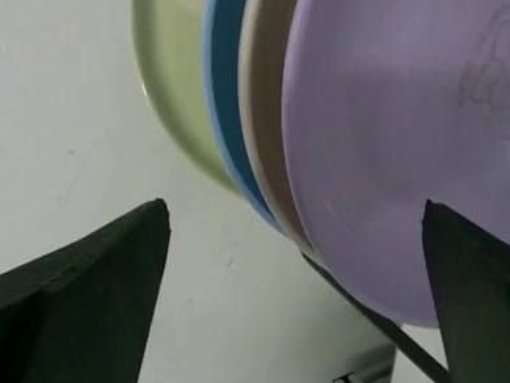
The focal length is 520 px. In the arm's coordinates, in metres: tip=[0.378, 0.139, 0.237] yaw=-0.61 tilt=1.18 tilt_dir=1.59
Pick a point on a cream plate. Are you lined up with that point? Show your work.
Cream plate: at (273, 57)
Where the gripper would land if lowered vertically: (332, 208)
Error right in the image ~ 0.002 m
Error up in the image ~ 0.044 m
Image right, in the arm's axes = (cos(yaw), sin(yaw)) = (cos(-0.61), sin(-0.61)) = (0.820, -0.573)
Image up, in the arm's axes = (-sin(yaw), cos(yaw)) = (0.573, 0.820)
Move = error right * image right + error up * image up = 0.002 * (0.820, -0.573) + 0.044 * (0.573, 0.820) = (0.027, 0.035) m
Goal = tip + move = (0.378, 0.139) + (0.027, 0.035) = (0.405, 0.174) m
Distance to move = sqrt(0.027**2 + 0.035**2) = 0.044 m
Lined up (within 0.02 m)? 0.044 >= 0.02, so no
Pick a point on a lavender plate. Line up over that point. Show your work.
Lavender plate: at (483, 96)
Where the gripper would land if lowered vertically: (332, 208)
Error right in the image ~ 0.011 m
Error up in the image ~ 0.035 m
Image right, in the arm's axes = (cos(yaw), sin(yaw)) = (cos(-0.61), sin(-0.61)) = (0.820, -0.573)
Image up, in the arm's axes = (-sin(yaw), cos(yaw)) = (0.573, 0.820)
Move = error right * image right + error up * image up = 0.011 * (0.820, -0.573) + 0.035 * (0.573, 0.820) = (0.029, 0.022) m
Goal = tip + move = (0.378, 0.139) + (0.029, 0.022) = (0.407, 0.161) m
Distance to move = sqrt(0.029**2 + 0.022**2) = 0.036 m
Lined up already (within 0.02 m)? 0.036 >= 0.02, so no
